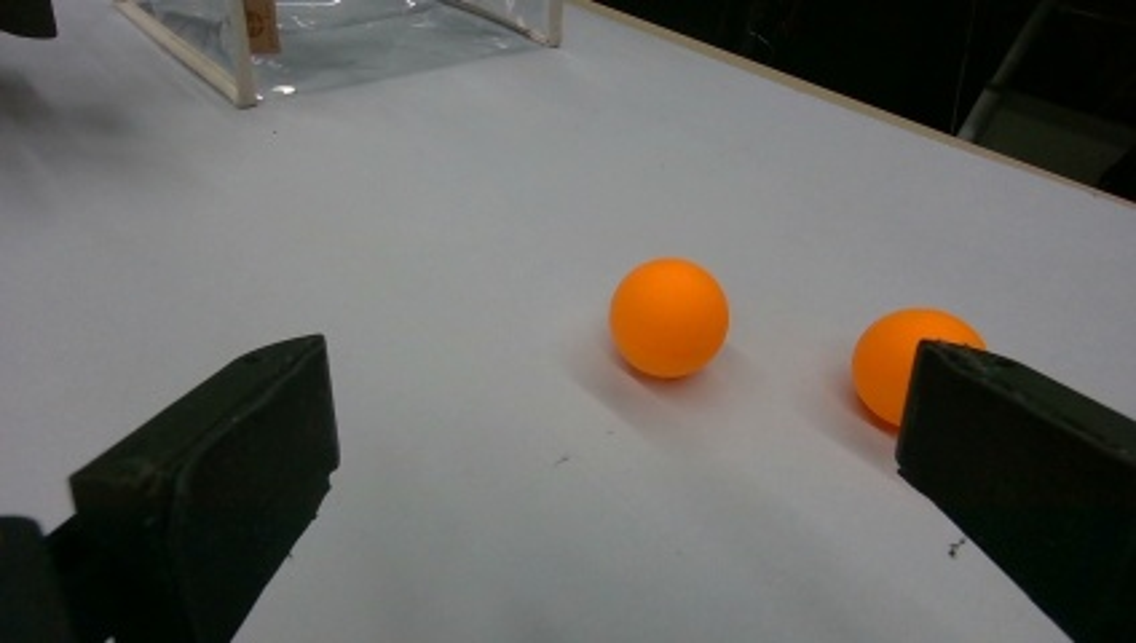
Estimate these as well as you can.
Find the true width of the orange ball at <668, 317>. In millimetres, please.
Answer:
38 mm
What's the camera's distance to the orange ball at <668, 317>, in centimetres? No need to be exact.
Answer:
18 cm
